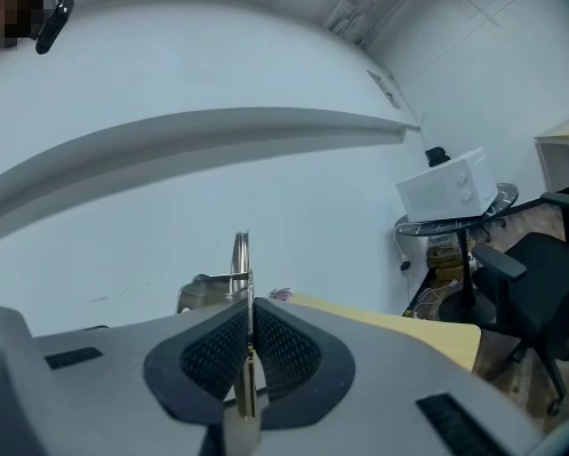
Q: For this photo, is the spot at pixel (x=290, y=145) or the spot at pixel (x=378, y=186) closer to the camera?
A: the spot at pixel (x=290, y=145)
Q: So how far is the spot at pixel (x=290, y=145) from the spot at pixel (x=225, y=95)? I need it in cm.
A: 42.5cm
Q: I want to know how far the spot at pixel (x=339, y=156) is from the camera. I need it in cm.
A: 105.6cm
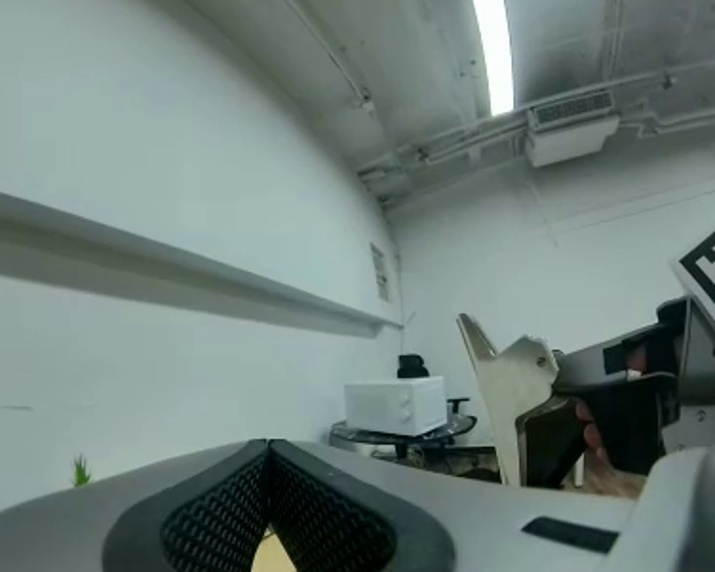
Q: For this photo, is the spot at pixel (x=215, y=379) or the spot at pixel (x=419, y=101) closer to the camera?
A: the spot at pixel (x=215, y=379)
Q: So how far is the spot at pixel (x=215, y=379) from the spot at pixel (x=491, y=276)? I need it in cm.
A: 315.9cm
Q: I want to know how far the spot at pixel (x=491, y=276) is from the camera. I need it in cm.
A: 333.4cm
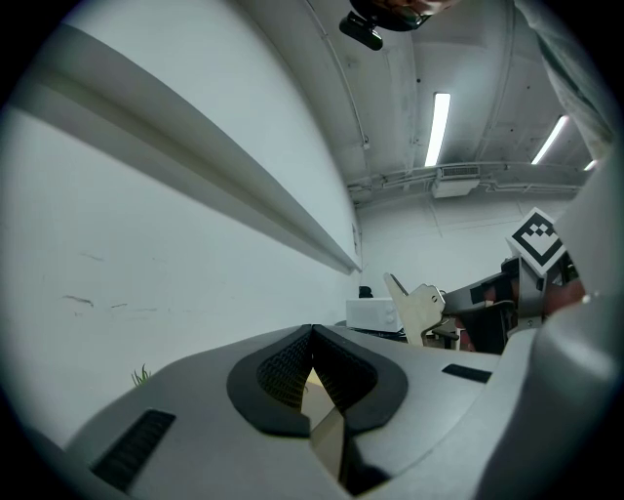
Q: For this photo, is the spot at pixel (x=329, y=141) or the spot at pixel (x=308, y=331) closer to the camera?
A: the spot at pixel (x=308, y=331)
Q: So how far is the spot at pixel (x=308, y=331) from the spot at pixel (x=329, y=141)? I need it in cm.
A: 258.3cm
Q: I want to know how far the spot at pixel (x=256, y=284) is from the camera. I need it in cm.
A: 62.2cm
